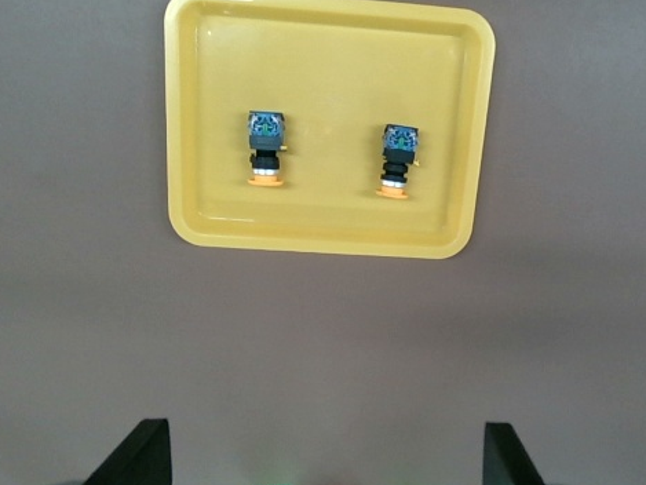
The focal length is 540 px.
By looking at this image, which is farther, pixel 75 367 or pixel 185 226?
pixel 75 367

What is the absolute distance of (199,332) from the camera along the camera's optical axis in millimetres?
659

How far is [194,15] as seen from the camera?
1.813ft

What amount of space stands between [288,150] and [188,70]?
0.431 ft

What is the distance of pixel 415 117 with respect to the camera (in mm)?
582

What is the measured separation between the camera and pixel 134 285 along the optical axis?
0.65 meters

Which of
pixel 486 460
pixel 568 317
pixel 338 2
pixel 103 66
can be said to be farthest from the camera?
pixel 568 317

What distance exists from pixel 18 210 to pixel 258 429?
38.4cm

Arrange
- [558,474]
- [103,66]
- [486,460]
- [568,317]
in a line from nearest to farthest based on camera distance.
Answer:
[486,460], [103,66], [568,317], [558,474]

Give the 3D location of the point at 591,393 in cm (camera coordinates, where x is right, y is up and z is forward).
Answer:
(35.2, -19.8, 66.8)

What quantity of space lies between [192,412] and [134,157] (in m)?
0.32

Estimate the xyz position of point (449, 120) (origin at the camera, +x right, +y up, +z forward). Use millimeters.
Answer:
(141, 135, 581)

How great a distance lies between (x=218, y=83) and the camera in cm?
57.8

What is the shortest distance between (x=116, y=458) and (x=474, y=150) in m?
0.51

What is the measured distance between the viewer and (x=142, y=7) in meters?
0.56

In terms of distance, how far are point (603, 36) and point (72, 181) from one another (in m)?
0.60

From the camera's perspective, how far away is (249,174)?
1.983 feet

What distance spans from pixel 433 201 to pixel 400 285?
108 mm

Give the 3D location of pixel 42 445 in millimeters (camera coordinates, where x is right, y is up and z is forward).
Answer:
(-357, -260, 708)

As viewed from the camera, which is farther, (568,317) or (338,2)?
(568,317)

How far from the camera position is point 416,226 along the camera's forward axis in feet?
2.02

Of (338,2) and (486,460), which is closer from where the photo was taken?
(486,460)

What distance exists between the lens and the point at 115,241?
63.0cm
